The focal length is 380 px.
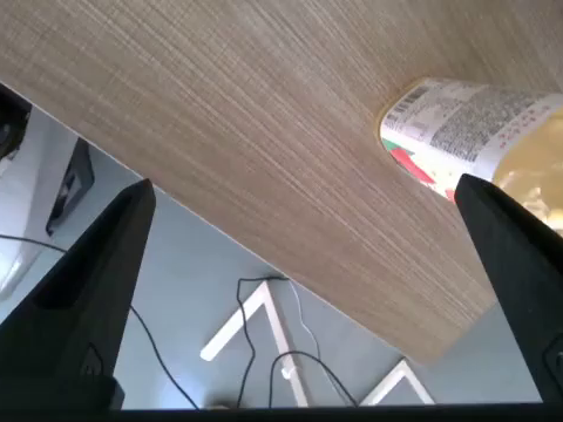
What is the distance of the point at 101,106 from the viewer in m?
0.223

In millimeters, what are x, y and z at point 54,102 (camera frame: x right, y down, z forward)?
(-131, -63, 216)

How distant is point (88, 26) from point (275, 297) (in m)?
0.955

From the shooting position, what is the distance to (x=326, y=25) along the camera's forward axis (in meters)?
0.238

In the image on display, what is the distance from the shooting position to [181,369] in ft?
3.842

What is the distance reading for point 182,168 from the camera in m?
0.249

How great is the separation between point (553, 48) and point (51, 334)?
1.164 feet

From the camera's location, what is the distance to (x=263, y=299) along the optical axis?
42.62 inches

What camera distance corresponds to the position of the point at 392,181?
294mm

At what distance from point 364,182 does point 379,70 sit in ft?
0.259

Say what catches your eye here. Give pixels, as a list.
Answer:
- pale drink bottle [486,129]

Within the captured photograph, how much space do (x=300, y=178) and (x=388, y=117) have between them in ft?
0.244

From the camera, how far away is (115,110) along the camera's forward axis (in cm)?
22.6

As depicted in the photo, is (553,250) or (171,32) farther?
(171,32)

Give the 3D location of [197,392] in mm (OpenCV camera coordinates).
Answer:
(-270, 581, 1216)

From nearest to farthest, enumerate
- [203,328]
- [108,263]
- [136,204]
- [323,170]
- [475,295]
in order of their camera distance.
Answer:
[108,263], [136,204], [323,170], [475,295], [203,328]

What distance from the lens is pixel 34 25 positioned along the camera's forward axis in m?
0.199

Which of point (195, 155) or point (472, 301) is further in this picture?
point (472, 301)
